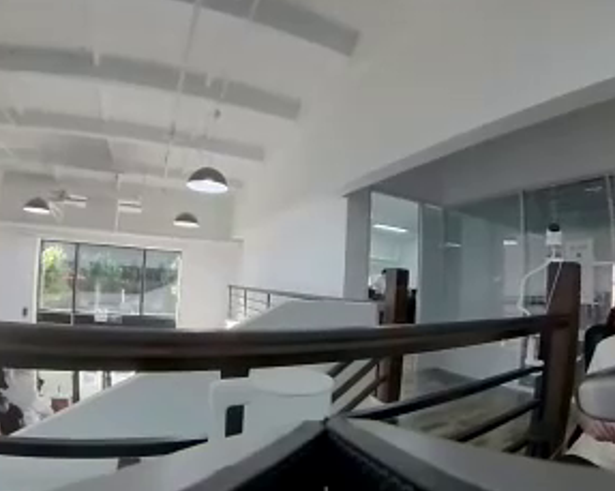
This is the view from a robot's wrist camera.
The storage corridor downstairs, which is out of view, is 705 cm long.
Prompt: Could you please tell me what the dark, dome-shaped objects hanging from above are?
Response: Pendant lights

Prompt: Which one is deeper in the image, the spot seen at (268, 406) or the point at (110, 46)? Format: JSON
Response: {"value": "point at (110, 46)"}

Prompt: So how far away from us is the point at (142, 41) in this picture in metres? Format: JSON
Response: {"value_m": 3.24}

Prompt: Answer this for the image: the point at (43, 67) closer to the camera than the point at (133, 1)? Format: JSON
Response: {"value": false}

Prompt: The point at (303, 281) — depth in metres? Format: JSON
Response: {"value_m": 4.53}

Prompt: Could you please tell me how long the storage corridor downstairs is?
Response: The storage corridor downstairs are 705 cm long.

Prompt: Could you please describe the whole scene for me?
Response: This is a bright indoor space with a high white ceiling, seen from beside a dark railing on an upper level. A white vessel with a handle stands near the railing, and glass-walled rooms are on the right. On the left, a large window shows greenery outside.

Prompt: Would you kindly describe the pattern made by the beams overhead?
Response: The beams form a series of roughly parallel bands across the pale ceiling.

